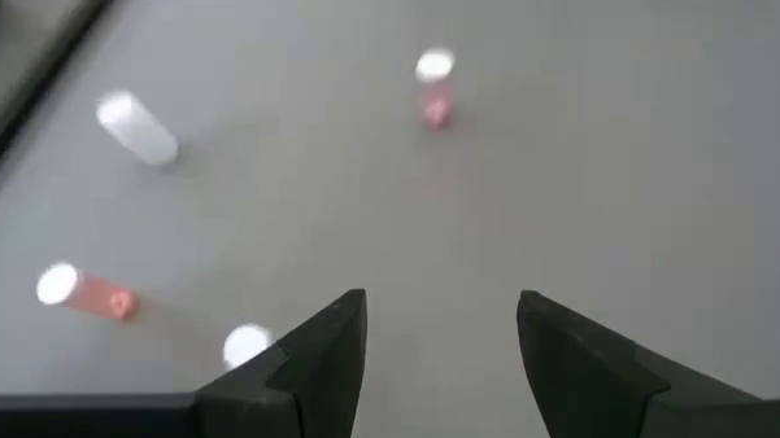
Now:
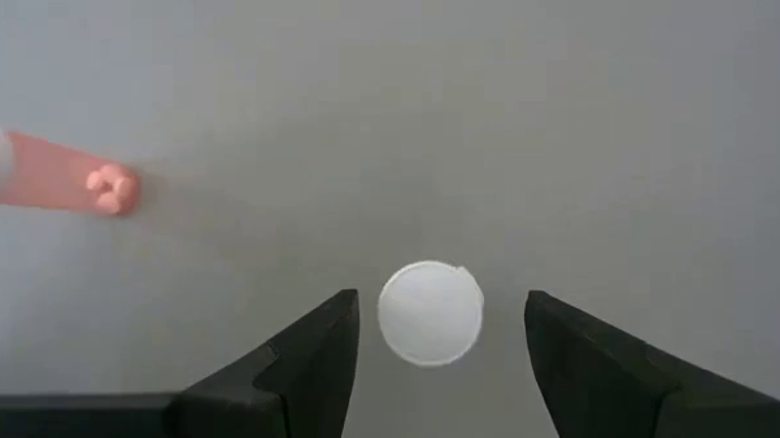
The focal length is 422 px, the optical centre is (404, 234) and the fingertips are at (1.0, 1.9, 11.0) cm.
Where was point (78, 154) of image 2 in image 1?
[110, 284]
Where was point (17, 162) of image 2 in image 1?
[84, 286]
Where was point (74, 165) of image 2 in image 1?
[107, 289]
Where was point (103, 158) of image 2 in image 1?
[121, 287]
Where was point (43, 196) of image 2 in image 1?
[88, 305]
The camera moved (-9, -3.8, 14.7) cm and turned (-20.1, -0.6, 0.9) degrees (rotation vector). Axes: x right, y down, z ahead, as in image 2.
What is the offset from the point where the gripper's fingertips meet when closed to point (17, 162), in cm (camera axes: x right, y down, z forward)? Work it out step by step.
In image 1: (84, 286)
Lens distortion: small
Corrected for the turn = (84, 286) rotated by (20.1, 0.6, -0.9) degrees = (85, 141)
Disparity in x = 85 - 17 = 68 px
Pixels from centre = 85 - 404 = -319 px
Depth = (focal length * move right - pixels from centre * move ahead) / disparity = (422 * (-9) - (-319) * 14.7) / 68 = (-3798 - (-4689.3)) / 68 = 891.3 / 68 = 13.1 cm
Right of the camera ≈ -12.2 cm
Down from the camera ≈ -2.3 cm
Offset = (right, down, depth) - fingertips = (-12.2, -2.3, 13.1) - (1.0, 1.9, 11.0) = (-13.2, -4.2, 2.1) cm
If I closed now, would that point be between the fingertips? no
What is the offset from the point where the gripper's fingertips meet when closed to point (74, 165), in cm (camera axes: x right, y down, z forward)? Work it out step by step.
In image 1: (107, 289)
Lens distortion: small
Corrected for the turn = (107, 289) rotated by (20.1, 0.6, -0.9) degrees = (109, 144)
Disparity in x = 109 - 74 = 35 px
Pixels from centre = 109 - 404 = -295 px
Depth = (focal length * move right - pixels from centre * move ahead) / disparity = (422 * (-9) - (-295) * 14.7) / 35 = (-3798 - (-4336.5)) / 35 = 538.5 / 35 = 15.4 cm
Right of the camera ≈ -12.2 cm
Down from the camera ≈ -2.6 cm
Offset = (right, down, depth) - fingertips = (-12.2, -2.6, 15.4) - (1.0, 1.9, 11.0) = (-13.2, -4.5, 4.4) cm
If I closed now, would that point be between the fingertips? no
